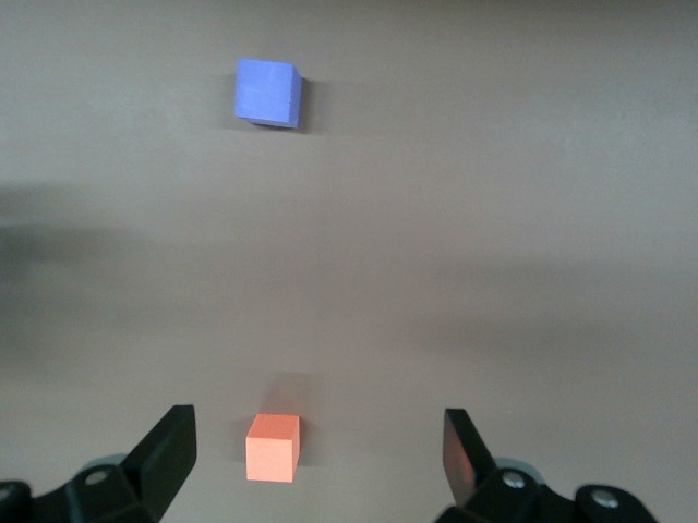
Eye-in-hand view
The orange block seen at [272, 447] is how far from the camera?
About 54.7 cm
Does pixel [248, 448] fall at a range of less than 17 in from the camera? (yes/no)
No
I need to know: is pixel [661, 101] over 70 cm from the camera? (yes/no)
No
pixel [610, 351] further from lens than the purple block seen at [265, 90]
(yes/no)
Yes
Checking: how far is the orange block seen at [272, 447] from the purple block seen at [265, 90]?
About 43.6 cm
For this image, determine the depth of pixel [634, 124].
About 50.4 cm
